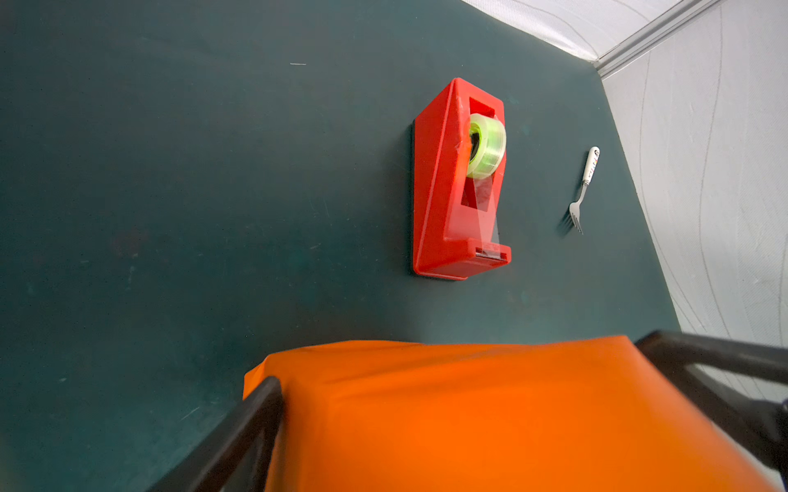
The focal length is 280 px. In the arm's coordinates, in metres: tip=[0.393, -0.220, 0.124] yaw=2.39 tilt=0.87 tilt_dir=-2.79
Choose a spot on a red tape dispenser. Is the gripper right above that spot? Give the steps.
Red tape dispenser: pixel (456, 192)
Spot straight below the gripper: (307, 361)
Offset right in the picture ~ 0.093 m
Offset up in the picture ~ 0.116 m
Picture right, in the arm's axes = (cos(yaw), sin(yaw)) = (cos(2.39), sin(2.39)) = (-0.731, 0.683)
Picture up, in the arm's axes = (-sin(yaw), cos(yaw)) = (-0.683, -0.731)
Move = offset right * picture right + offset up * picture up = 0.093 * (-0.731, 0.683) + 0.116 * (-0.683, -0.731) = (-0.147, -0.021) m
Target = tip + move = (0.393, -0.220) + (-0.147, -0.021) = (0.246, -0.241) m
Distance to move = sqrt((-0.147)**2 + (-0.021)**2) = 0.148 m
Lined up (within 0.02 m)? 0.148 >= 0.02, so no
